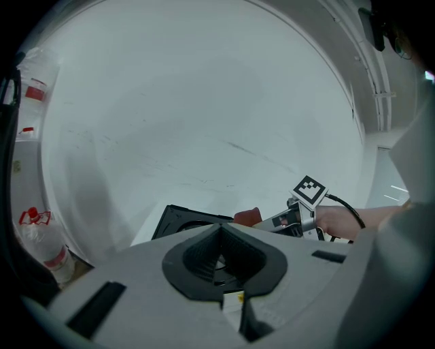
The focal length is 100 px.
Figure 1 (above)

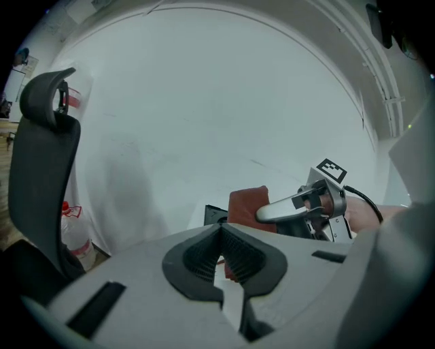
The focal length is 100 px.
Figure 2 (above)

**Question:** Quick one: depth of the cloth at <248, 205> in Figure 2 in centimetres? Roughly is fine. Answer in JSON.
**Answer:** {"answer_cm": 17}

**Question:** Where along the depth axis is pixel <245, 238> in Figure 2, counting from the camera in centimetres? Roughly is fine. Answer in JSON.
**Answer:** {"answer_cm": 8}

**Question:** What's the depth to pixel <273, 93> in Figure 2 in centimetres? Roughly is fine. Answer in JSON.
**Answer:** {"answer_cm": 38}

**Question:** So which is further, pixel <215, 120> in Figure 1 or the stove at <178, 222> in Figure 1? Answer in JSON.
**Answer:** {"answer": "pixel <215, 120> in Figure 1"}

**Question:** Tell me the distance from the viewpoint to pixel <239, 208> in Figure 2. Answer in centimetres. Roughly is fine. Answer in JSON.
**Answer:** {"answer_cm": 17}

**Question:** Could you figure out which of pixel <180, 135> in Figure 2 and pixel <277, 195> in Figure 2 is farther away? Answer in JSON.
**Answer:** {"answer": "pixel <277, 195> in Figure 2"}

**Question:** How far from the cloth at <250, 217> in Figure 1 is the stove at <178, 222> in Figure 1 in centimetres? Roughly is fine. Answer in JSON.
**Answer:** {"answer_cm": 17}

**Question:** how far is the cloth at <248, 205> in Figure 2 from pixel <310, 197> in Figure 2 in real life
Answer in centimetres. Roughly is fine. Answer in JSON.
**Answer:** {"answer_cm": 10}

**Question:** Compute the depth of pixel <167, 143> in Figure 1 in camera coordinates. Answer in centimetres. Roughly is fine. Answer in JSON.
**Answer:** {"answer_cm": 28}

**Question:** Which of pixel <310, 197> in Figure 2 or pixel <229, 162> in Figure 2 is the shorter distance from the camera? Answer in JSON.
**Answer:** {"answer": "pixel <310, 197> in Figure 2"}

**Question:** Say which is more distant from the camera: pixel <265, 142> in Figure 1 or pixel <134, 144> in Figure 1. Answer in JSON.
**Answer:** {"answer": "pixel <265, 142> in Figure 1"}

